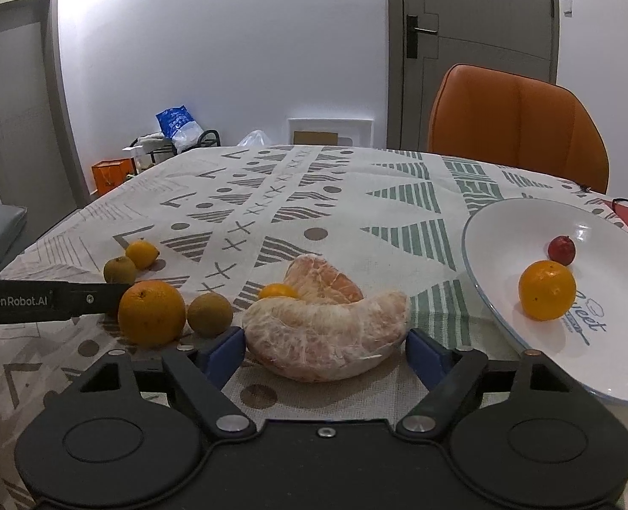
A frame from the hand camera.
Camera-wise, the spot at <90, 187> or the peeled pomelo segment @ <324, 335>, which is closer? peeled pomelo segment @ <324, 335>
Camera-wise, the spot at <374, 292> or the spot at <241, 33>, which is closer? spot at <374, 292>
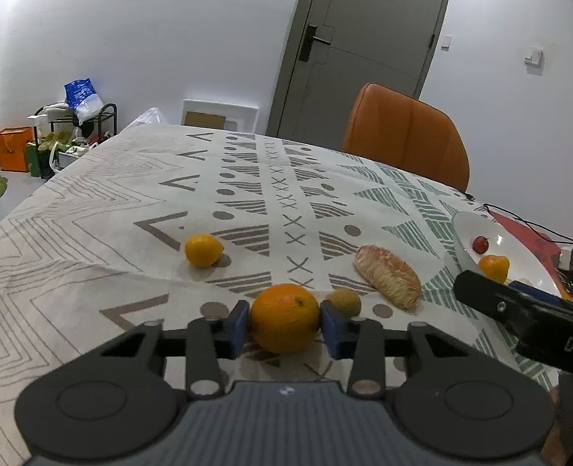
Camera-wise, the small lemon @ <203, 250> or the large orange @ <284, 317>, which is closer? large orange
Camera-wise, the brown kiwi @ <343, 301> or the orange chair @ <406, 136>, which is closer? brown kiwi
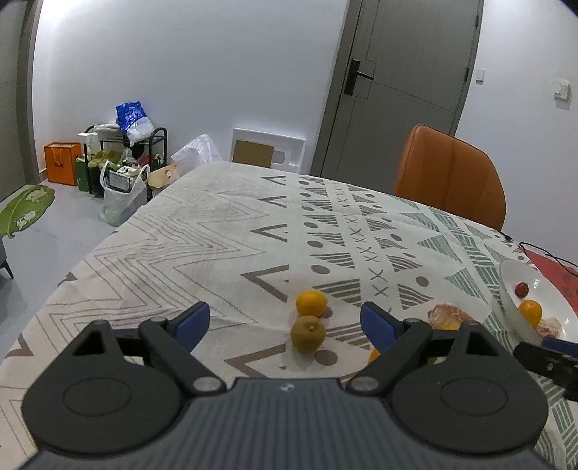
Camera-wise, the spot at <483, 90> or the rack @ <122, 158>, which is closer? spot at <483, 90>
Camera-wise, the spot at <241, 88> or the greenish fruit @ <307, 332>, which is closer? greenish fruit @ <307, 332>
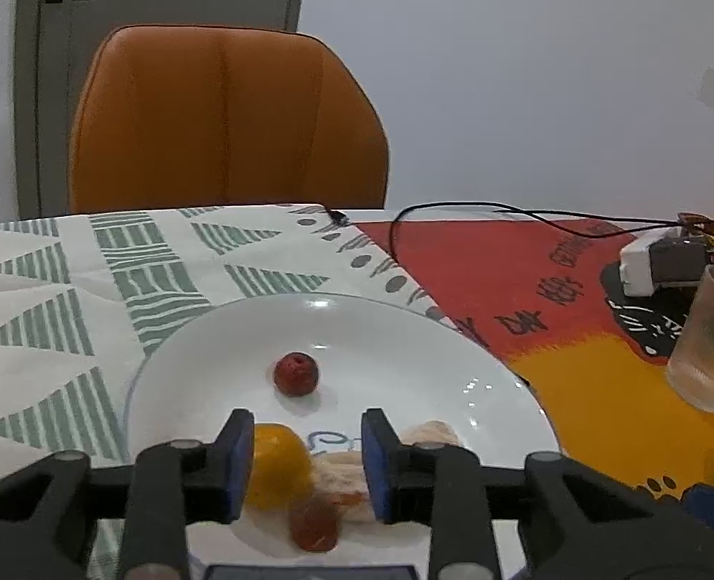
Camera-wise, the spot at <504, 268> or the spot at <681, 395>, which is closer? spot at <681, 395>
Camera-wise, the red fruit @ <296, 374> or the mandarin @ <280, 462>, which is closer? mandarin
